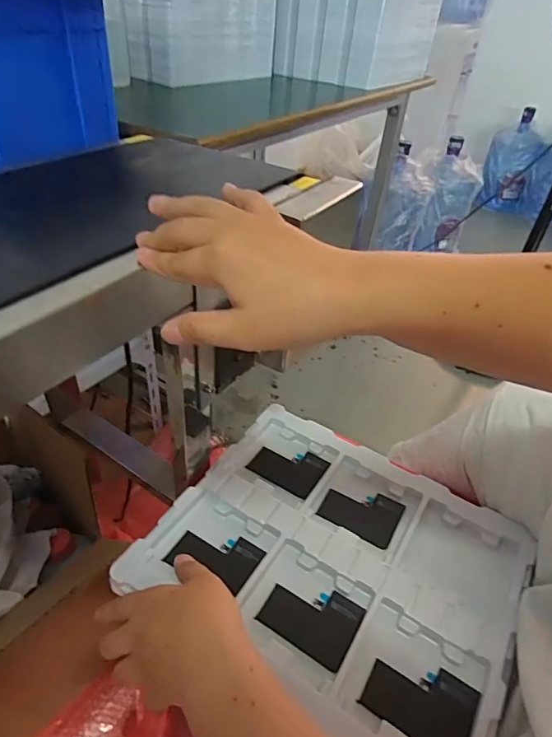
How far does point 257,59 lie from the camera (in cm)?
109.1

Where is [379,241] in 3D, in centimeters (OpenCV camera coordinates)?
(42.4, -51.7, 195.5)

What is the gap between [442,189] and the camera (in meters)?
1.889

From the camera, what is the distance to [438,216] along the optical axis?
1.907 m

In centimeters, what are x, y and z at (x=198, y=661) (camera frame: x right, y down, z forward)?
(-4.3, 16.1, 24.1)

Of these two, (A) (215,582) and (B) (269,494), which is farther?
(B) (269,494)

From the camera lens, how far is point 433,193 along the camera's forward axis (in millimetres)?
1863

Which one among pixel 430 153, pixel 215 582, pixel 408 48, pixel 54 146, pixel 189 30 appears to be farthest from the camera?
pixel 430 153

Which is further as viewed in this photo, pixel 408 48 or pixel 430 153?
pixel 430 153

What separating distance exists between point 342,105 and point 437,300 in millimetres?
836

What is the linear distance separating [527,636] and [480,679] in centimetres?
5.2

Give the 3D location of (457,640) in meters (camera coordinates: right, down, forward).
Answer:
(0.150, 0.226, 0.376)

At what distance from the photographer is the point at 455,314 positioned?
0.828 feet

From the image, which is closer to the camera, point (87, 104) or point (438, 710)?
point (438, 710)

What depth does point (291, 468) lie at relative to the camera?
1.673ft

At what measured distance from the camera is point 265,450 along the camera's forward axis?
0.524 meters

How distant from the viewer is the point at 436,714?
0.340 m

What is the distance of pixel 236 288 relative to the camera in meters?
0.253

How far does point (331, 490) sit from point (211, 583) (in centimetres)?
21.1

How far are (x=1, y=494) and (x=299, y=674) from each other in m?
0.519

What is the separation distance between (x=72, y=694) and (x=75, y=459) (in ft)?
1.271

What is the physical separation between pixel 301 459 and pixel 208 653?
0.297 meters

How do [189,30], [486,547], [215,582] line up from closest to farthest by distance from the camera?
1. [215,582]
2. [486,547]
3. [189,30]
